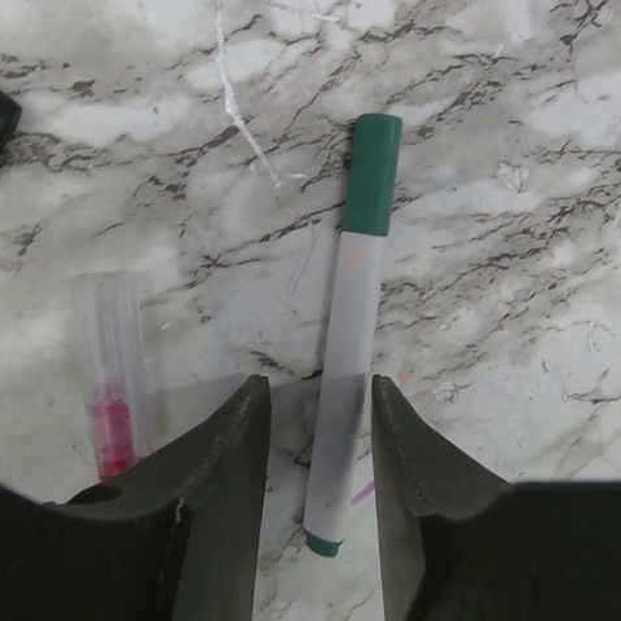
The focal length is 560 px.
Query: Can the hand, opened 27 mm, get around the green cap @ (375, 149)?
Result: Yep
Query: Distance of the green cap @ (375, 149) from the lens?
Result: 14.3 cm
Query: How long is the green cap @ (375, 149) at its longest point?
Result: 3.0 cm
